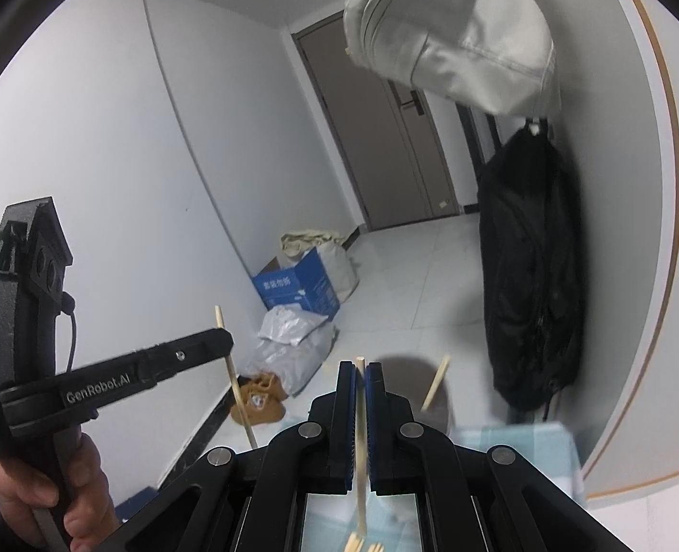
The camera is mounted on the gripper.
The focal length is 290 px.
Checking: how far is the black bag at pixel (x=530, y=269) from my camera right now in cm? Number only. 29.3
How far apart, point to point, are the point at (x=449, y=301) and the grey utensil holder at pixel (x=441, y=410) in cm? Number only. 115.0
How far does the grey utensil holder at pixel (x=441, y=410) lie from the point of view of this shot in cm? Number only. 22.9
